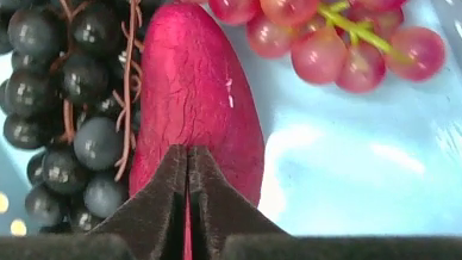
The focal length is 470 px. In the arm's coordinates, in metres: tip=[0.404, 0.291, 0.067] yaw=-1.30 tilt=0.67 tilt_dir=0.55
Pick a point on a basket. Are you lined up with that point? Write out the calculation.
Basket: at (457, 154)
Where the gripper would land, going straight down: (213, 114)
Gap right in the picture: about 0.095 m
Gap up in the picture: about -0.012 m
Picture right, in the arm's axes = (cos(yaw), sin(yaw)) = (cos(-1.30), sin(-1.30)) = (0.267, -0.964)
Picture up, in the arm's axes = (-sin(yaw), cos(yaw)) = (0.964, 0.267)
Move = gap right * picture right + gap up * picture up = 0.095 * (0.267, -0.964) + (-0.012) * (0.964, 0.267) = (0.014, -0.095) m
New position = tip + move = (0.404, 0.291) + (0.014, -0.095) = (0.418, 0.196) m
Length of the move = sqrt(0.014^2 + (-0.095)^2) = 0.096 m
Lined up (within 0.02 m)? 0.096 >= 0.02, so no
